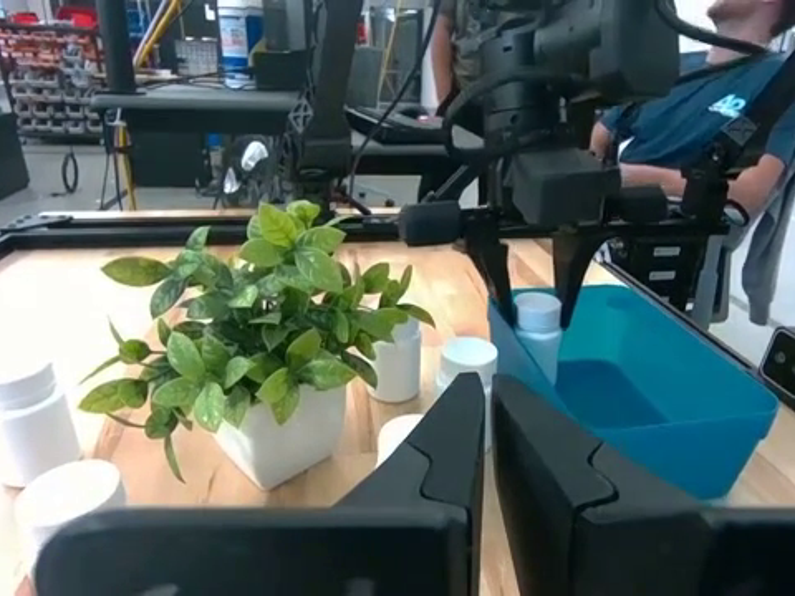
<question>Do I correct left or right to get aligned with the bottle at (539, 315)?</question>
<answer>Right</answer>
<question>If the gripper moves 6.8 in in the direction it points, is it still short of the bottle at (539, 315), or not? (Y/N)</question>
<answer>Y</answer>
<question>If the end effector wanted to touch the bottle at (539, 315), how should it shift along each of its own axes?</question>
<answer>2.5 in right, 3.5 in down, 10.9 in forward</answer>
